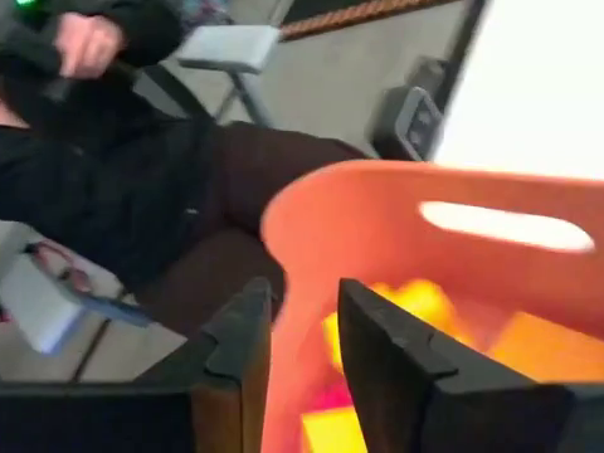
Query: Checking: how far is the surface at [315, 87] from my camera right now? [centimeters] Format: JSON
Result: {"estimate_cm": 176.8}
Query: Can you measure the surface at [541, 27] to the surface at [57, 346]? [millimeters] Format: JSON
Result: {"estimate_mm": 745}
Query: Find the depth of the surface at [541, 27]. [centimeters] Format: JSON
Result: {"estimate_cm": 32.2}
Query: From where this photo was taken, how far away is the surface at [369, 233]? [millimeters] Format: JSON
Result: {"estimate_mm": 216}
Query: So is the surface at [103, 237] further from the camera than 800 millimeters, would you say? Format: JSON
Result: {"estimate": false}
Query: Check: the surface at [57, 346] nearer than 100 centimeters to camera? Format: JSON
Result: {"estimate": true}
